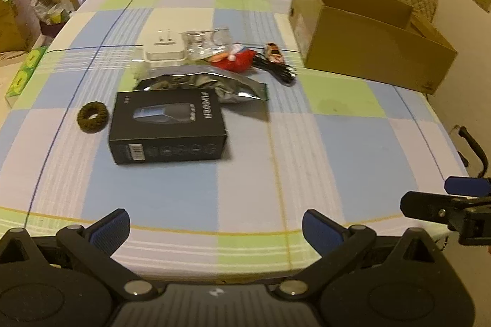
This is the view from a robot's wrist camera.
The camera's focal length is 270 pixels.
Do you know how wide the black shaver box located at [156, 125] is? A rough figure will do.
0.09 metres.
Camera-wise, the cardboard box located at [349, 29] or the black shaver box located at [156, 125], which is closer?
The black shaver box.
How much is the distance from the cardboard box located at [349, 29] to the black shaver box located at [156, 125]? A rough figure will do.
0.34 metres.
